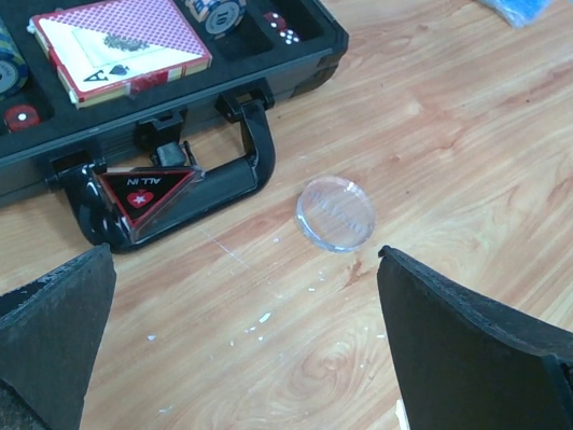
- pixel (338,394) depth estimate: 11.3 in
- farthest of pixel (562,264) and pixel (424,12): pixel (424,12)
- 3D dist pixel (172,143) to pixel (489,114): 12.4 in
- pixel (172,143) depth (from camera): 11.4 in
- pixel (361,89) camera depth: 16.2 in
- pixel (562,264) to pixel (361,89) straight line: 8.6 in
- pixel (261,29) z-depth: 13.0 in
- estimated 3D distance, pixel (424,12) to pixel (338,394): 15.8 in
